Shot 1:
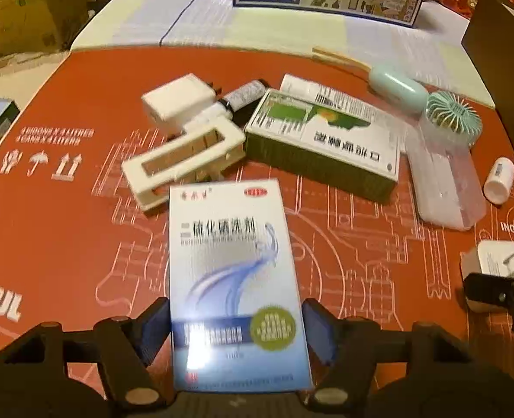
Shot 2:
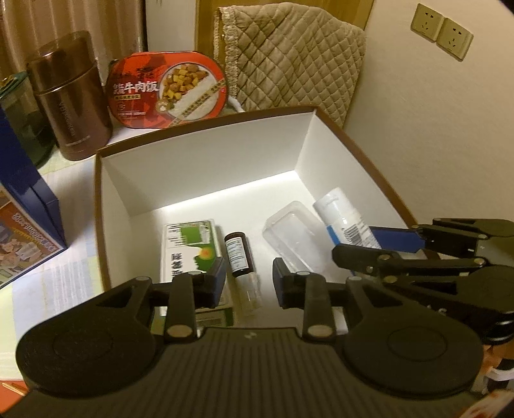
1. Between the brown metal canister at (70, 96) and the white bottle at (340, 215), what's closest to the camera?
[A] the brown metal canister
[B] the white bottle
[B] the white bottle
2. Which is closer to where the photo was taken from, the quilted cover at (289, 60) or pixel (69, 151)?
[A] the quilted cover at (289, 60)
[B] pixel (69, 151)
[B] pixel (69, 151)
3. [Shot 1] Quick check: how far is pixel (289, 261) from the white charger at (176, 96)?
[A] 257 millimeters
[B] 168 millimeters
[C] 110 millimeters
[B] 168 millimeters
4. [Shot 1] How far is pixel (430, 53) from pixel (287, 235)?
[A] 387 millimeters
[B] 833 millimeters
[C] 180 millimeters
[A] 387 millimeters
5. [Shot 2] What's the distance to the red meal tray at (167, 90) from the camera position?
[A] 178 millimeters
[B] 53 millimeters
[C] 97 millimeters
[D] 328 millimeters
[D] 328 millimeters
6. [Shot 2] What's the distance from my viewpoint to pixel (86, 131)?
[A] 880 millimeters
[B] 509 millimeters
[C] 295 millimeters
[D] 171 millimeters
[C] 295 millimeters
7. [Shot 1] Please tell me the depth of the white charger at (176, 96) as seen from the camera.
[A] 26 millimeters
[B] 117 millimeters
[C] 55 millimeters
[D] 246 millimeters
[D] 246 millimeters
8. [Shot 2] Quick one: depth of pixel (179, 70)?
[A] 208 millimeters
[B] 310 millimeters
[B] 310 millimeters
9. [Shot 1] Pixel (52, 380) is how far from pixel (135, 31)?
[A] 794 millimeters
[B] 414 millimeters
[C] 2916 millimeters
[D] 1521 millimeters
[B] 414 millimeters
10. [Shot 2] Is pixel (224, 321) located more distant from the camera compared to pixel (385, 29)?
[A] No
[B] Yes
[A] No
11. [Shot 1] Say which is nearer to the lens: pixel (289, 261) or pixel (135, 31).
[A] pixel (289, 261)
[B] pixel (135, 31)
[A] pixel (289, 261)
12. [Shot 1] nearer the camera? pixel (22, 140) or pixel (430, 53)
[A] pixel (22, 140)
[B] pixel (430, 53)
[A] pixel (22, 140)
